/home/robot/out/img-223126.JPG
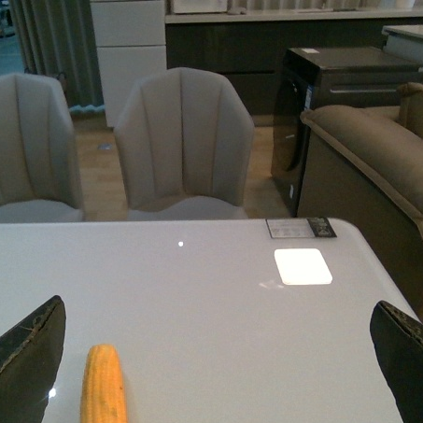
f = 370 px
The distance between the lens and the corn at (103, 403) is 390 millimetres.
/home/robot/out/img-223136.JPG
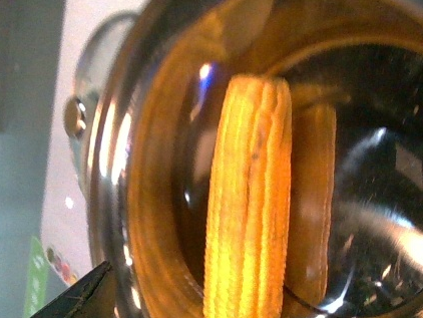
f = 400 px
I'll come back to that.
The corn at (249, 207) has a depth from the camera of 217 millimetres.
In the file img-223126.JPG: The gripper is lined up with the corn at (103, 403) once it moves 96 millimetres to the left and 285 millimetres down.
